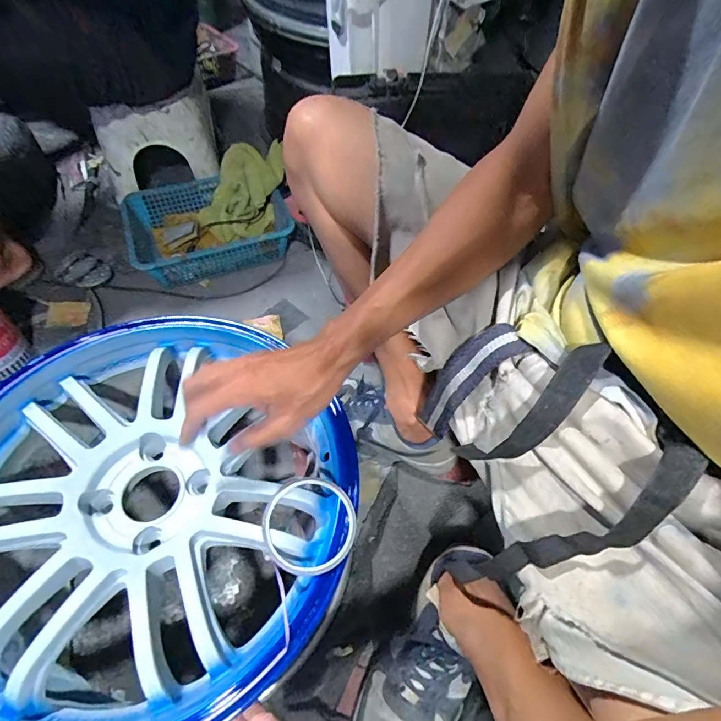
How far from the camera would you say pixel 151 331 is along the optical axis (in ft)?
1.75

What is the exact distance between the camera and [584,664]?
0.28 metres

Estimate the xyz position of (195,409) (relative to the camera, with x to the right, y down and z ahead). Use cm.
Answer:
(-14.6, 4.3, 37.2)

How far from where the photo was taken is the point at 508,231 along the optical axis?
37.7cm

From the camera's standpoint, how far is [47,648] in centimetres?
34.3

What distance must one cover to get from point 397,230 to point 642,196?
8.92 inches

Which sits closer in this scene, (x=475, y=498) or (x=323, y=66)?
(x=475, y=498)

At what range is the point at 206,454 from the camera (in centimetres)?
46.2

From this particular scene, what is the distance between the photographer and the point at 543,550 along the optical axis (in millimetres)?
317

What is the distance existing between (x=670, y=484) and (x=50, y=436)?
0.56 metres

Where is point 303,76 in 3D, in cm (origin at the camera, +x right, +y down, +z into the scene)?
(-10.8, -53.9, 80.0)

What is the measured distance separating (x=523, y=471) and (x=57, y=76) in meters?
0.74

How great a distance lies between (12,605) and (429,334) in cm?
44.9

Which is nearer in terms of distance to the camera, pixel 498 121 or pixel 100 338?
pixel 100 338

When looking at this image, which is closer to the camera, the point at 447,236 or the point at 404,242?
the point at 447,236

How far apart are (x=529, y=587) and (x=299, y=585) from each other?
20.7cm

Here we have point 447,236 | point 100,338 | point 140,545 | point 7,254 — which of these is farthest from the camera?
point 7,254

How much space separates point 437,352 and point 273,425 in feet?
0.61

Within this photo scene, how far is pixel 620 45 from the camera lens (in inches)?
9.13

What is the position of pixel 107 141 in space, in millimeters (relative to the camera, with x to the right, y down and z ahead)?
(-470, -405, 782)

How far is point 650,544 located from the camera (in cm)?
27.4

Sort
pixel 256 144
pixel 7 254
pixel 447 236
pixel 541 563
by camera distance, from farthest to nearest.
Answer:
pixel 256 144 > pixel 7 254 > pixel 447 236 > pixel 541 563

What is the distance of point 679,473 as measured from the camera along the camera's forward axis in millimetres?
260
